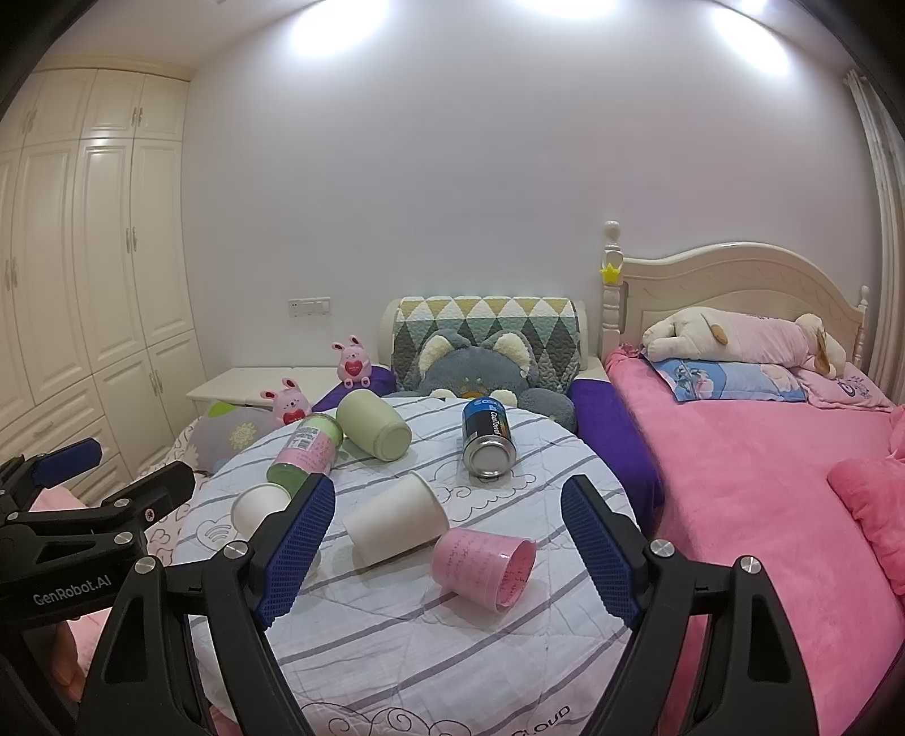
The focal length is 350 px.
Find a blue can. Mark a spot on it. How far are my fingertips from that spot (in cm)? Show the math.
Where the fingertips would meet: pixel (449, 483), depth ≈ 12.9 cm
Blue can: pixel (488, 450), depth ≈ 40.8 cm
Forward = object depth - fingertip depth = 40.8 - 12.9 = 27.9 cm
Right of the fingertips ≈ 4.8 cm
Down from the fingertips ≈ 3.9 cm
Distance = sqrt(forward^2 + right^2 + down^2) = sqrt(27.9^2 + 4.8^2 + 3.9^2) = 28.6 cm
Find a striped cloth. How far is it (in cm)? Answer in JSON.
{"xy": [375, 650], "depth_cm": 21.1}
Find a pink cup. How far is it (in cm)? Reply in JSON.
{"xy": [488, 568], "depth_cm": 23.5}
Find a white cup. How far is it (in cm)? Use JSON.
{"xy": [406, 514], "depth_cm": 29.9}
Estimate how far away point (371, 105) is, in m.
1.070
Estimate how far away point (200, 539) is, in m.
0.304
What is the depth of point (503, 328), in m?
1.181
